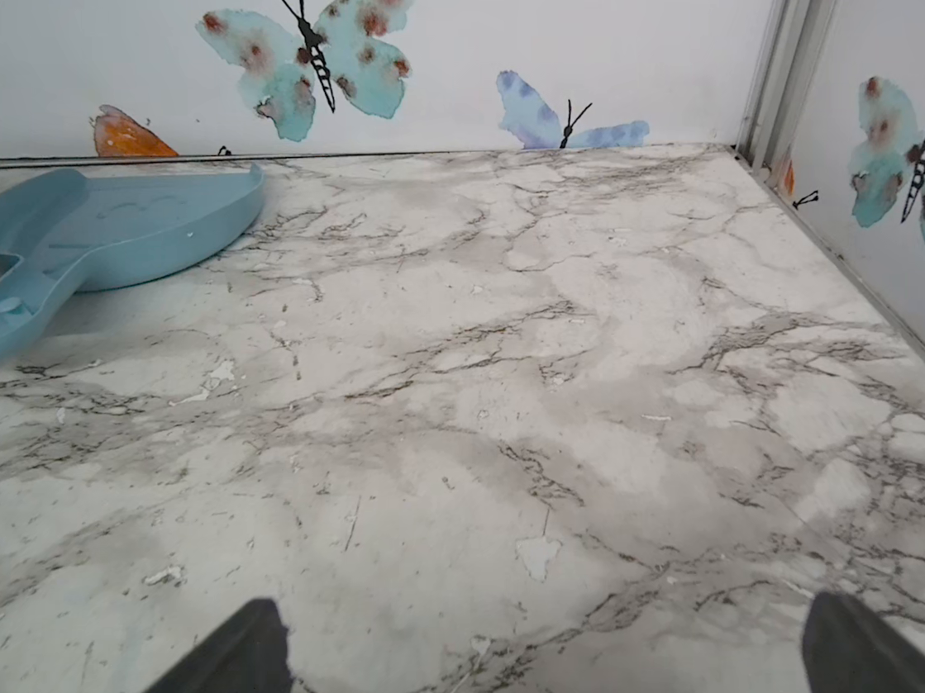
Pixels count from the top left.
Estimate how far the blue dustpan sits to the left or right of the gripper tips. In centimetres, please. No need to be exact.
Left: 30 centimetres.

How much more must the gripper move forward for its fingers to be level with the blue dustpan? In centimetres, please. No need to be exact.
27 centimetres.

